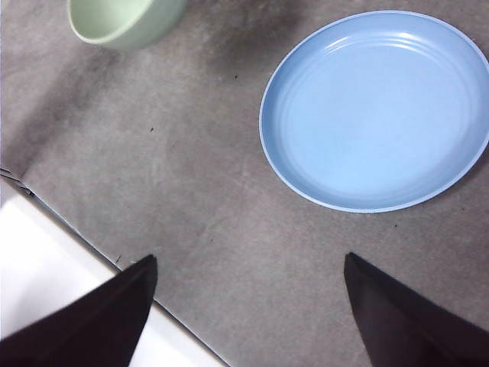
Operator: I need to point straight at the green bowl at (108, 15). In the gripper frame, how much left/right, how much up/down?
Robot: 138 mm to the left, then 101 mm up
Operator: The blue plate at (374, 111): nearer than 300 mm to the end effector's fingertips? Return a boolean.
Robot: true
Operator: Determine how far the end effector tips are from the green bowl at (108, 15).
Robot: approx. 317 mm
